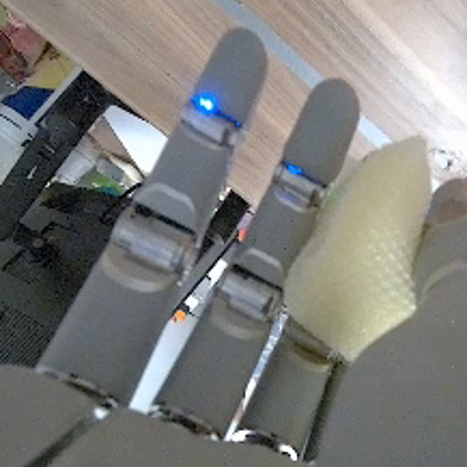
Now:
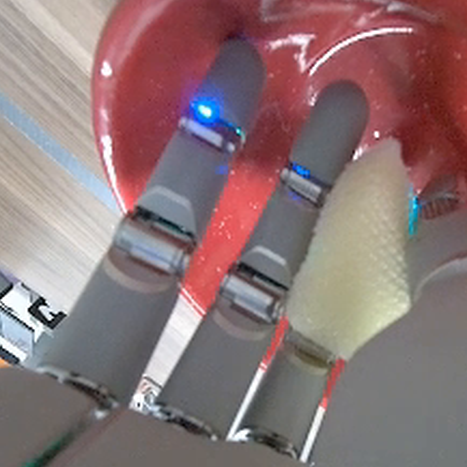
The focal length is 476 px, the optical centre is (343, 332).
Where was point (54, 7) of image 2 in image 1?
[402, 34]
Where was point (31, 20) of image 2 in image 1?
[381, 43]
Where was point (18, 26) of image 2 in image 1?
[368, 47]
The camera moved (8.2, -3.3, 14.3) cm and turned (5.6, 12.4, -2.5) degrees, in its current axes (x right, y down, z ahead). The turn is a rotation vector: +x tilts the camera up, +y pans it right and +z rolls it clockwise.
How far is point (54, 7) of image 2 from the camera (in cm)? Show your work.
Match in image 1: (402, 34)
Lens distortion: small, but non-square pixels can throw off triangulation
Depth ≈ 17.4 cm
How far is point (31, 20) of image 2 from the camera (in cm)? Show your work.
Match in image 1: (381, 43)
Lens distortion: small, but non-square pixels can throw off triangulation
Depth ≈ 18.4 cm
